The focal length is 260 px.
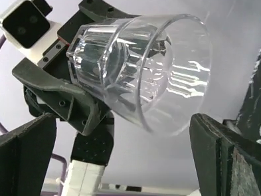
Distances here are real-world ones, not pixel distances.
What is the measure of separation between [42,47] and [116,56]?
0.165 metres

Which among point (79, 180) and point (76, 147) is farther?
point (79, 180)

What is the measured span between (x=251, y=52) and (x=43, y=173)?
0.657 m

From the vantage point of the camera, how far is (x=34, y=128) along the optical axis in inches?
4.61

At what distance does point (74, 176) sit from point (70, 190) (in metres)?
0.029

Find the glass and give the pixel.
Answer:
(143,72)

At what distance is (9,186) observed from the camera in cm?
9.3

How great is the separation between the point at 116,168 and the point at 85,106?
2.083 feet

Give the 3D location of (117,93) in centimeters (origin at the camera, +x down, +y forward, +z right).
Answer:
(-0.3, 16.4, -0.8)

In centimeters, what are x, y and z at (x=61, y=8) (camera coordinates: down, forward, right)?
(-21.6, 62.5, -16.7)

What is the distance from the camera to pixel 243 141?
0.097m

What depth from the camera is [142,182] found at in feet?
2.787

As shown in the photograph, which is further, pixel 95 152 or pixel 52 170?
pixel 52 170

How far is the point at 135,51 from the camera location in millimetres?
149

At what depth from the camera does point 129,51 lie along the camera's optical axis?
15.2cm

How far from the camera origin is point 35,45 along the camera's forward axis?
0.296 meters

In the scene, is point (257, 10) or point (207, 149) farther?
point (257, 10)

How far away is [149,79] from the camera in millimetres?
181
